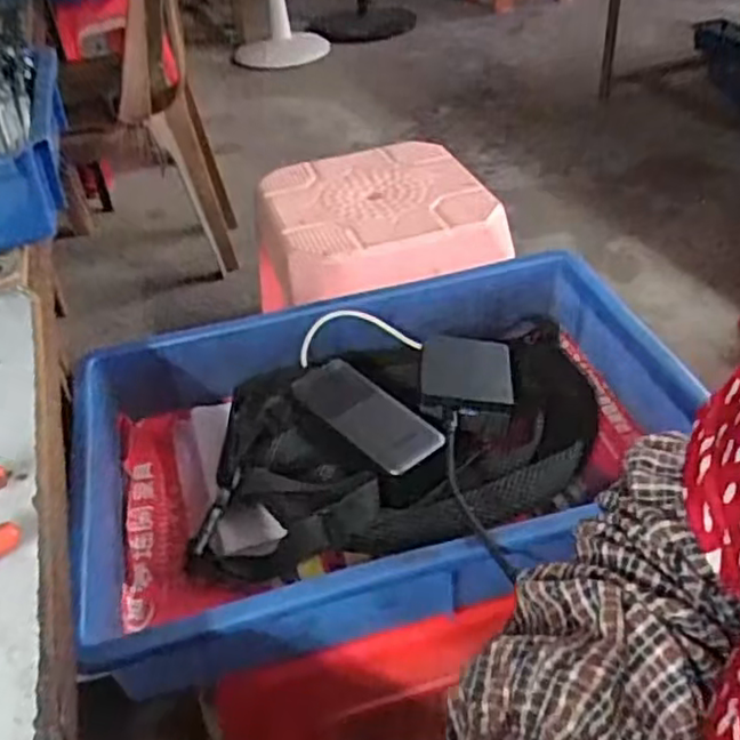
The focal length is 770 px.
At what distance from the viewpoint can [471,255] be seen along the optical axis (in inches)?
37.43

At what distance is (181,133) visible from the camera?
1.628 meters

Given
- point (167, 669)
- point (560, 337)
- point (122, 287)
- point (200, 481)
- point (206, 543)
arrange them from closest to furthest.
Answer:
point (167, 669), point (206, 543), point (200, 481), point (560, 337), point (122, 287)

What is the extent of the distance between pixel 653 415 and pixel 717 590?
290 mm

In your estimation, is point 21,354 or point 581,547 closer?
point 581,547

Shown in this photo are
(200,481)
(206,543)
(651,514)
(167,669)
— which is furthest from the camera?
(200,481)

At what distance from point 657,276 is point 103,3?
58.10 inches

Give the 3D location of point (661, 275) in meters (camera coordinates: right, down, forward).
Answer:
(0.632, -0.204, 1.661)

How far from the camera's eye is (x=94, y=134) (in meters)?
1.537

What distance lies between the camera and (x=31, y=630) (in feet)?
1.051

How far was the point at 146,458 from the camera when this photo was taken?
0.629 meters

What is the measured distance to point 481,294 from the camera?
680 mm

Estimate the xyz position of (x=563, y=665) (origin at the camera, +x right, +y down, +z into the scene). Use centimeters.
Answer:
(6.8, 10.3, 26.8)

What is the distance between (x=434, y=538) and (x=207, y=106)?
250.7cm

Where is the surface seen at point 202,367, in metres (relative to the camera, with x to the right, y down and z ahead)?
(-0.142, -0.002, 0.652)

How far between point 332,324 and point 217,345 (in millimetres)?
98

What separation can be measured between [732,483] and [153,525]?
422 millimetres

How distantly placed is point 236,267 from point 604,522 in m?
1.625

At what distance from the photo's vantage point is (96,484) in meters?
0.535

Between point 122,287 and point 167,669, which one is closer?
point 167,669

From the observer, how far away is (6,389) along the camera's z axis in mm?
450

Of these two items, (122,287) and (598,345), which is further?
(122,287)

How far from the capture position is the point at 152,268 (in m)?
1.985
